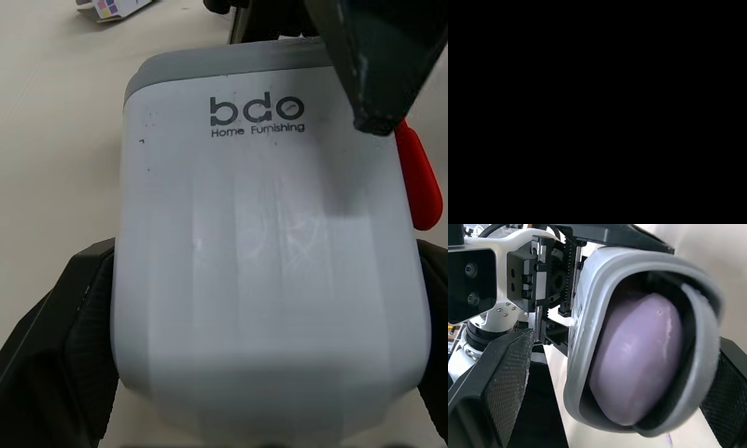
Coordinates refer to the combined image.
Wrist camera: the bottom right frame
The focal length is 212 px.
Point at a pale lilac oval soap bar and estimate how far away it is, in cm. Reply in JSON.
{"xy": [637, 357], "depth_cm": 5.6}
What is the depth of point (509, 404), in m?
0.068
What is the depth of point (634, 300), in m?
0.064
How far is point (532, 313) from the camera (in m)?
0.151
